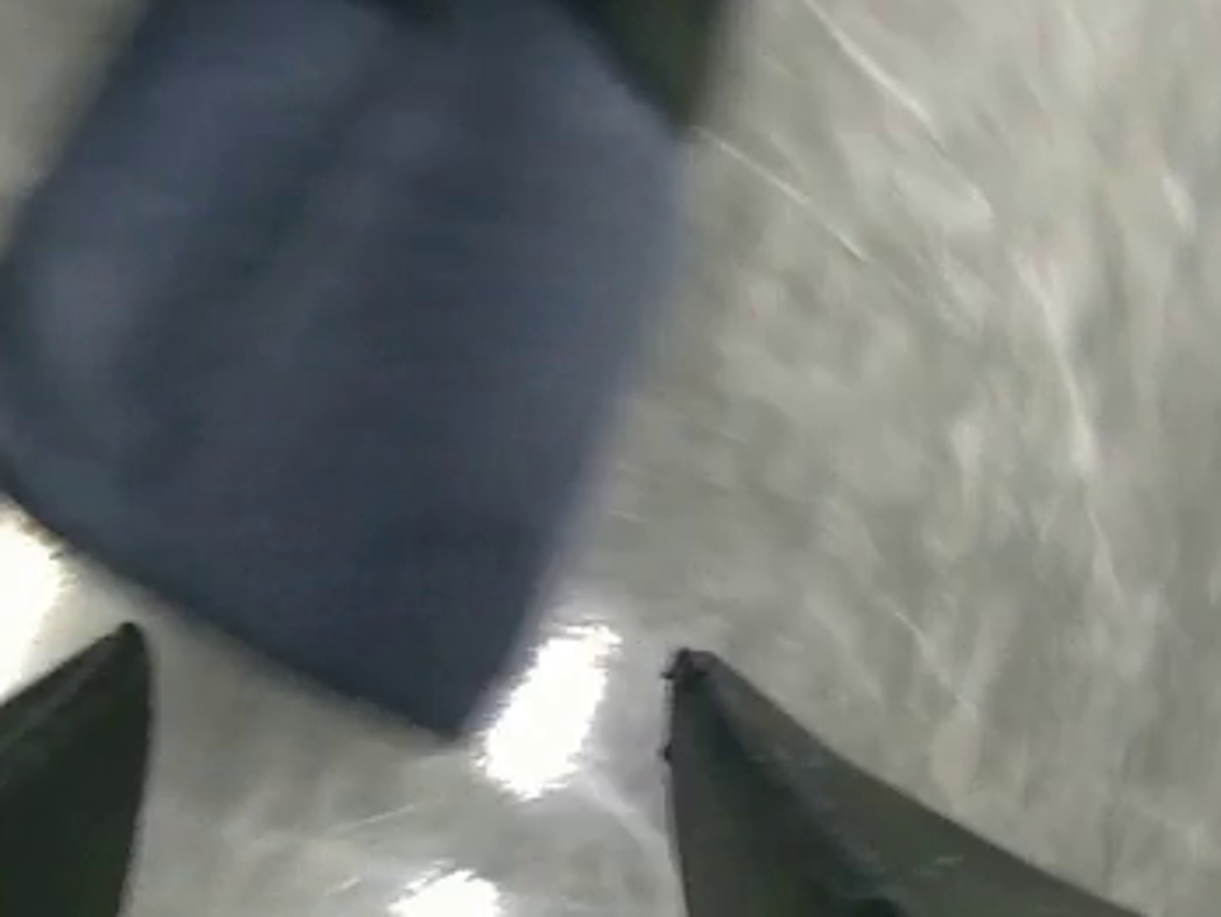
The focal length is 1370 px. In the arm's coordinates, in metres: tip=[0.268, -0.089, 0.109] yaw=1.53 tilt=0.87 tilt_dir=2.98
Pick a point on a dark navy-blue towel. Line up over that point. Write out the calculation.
Dark navy-blue towel: pixel (295, 355)
Spot straight below the gripper: (377, 627)
Offset right in the image ~ -0.012 m
Offset up in the image ~ 0.041 m
Image right, in the arm's axes = (cos(yaw), sin(yaw)) = (cos(1.53), sin(1.53)) = (0.041, 0.999)
Image up, in the arm's axes = (-sin(yaw), cos(yaw)) = (-0.999, 0.041)
Move = offset right * image right + offset up * image up = -0.012 * (0.041, 0.999) + 0.041 * (-0.999, 0.041) = (-0.041, -0.010) m
New position = tip + move = (0.268, -0.089) + (-0.041, -0.010) = (0.227, -0.099) m
Length of the move = sqrt((-0.041)**2 + (-0.010)**2) = 0.042 m
Lined up already (within 0.02 m)? 0.042 >= 0.02, so no
